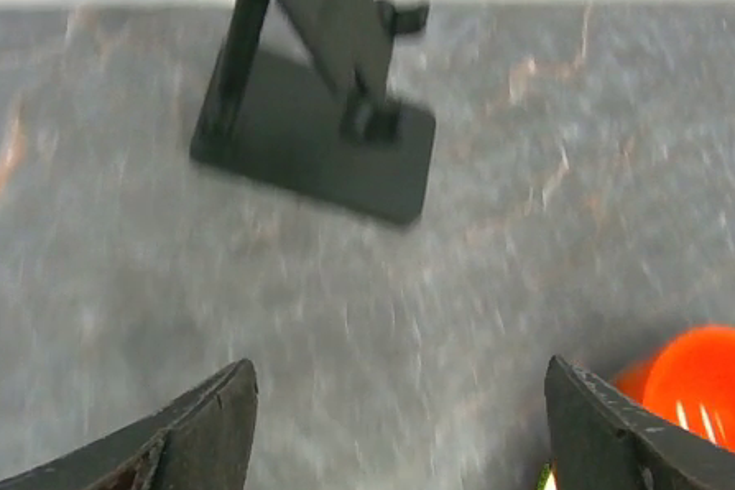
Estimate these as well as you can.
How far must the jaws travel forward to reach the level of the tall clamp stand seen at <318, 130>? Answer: 0.183 m
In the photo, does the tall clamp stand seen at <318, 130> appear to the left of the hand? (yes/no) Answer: yes
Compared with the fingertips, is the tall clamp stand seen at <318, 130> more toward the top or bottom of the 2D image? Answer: top
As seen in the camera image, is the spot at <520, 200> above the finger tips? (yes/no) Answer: yes
